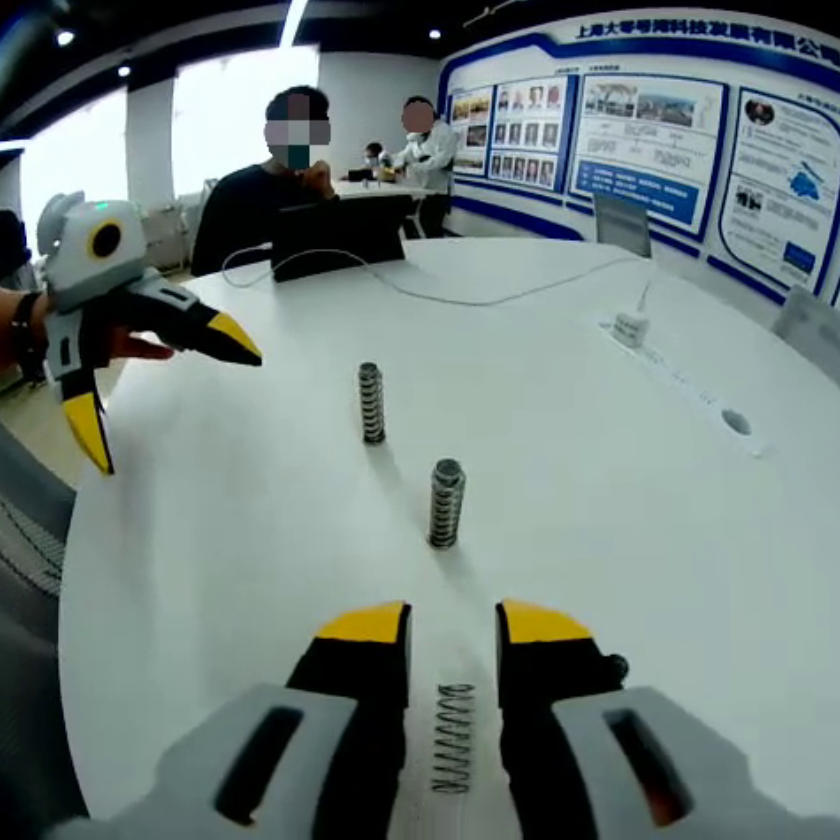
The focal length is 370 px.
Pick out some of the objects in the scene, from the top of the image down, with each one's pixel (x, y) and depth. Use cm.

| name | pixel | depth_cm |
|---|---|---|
| gray mesh chair | [623, 223] | 159.4 |
| black laptop | [329, 236] | 51.0 |
| white power adapter | [630, 329] | 38.9 |
| metal spring | [370, 377] | 21.7 |
| white power strip | [729, 421] | 31.2 |
| metal spring | [448, 476] | 15.8 |

